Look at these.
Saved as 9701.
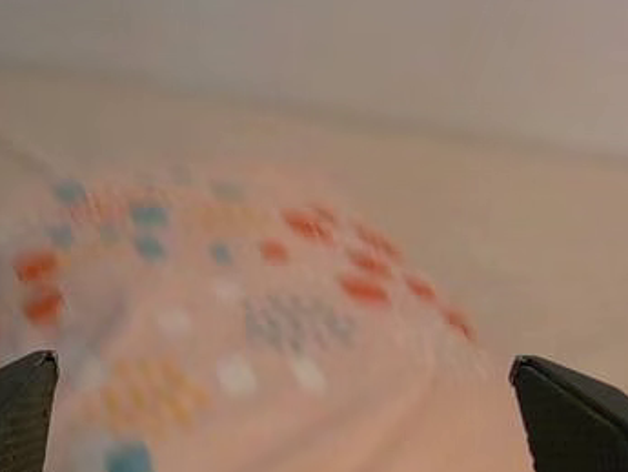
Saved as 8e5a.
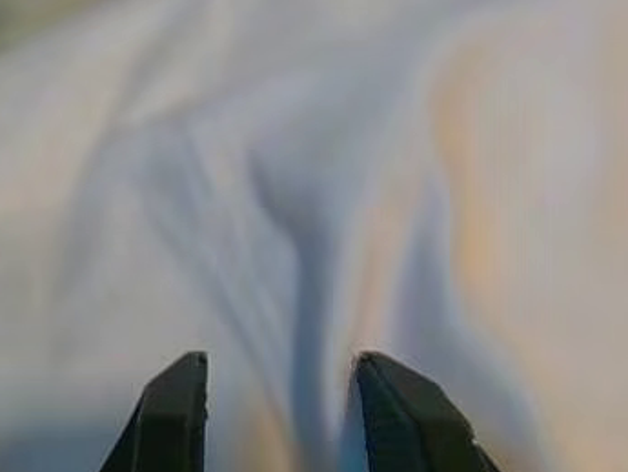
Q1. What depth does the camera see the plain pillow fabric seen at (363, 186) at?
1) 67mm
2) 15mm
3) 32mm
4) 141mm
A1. 4) 141mm

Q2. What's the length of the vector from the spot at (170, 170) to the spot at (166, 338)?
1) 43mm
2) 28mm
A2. 1) 43mm

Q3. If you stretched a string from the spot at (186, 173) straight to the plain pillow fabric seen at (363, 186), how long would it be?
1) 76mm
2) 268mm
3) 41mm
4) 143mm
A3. 3) 41mm

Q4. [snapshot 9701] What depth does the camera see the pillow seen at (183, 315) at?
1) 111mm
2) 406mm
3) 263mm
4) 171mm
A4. 2) 406mm

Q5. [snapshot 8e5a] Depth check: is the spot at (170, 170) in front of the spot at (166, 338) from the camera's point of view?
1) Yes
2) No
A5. 2) No

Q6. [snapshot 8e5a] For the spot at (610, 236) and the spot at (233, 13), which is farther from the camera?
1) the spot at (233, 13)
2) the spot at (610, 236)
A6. 1) the spot at (233, 13)

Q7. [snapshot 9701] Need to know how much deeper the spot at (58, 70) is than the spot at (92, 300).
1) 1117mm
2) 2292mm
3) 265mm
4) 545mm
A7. 4) 545mm

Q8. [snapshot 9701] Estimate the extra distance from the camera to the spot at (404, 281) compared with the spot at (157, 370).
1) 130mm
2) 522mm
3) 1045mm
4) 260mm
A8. 1) 130mm

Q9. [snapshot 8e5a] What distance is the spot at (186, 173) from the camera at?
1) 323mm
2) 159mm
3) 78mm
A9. 2) 159mm

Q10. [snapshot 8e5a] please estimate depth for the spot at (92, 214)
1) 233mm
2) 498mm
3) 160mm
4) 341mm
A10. 3) 160mm

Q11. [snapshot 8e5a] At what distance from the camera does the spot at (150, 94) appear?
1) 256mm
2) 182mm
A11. 2) 182mm

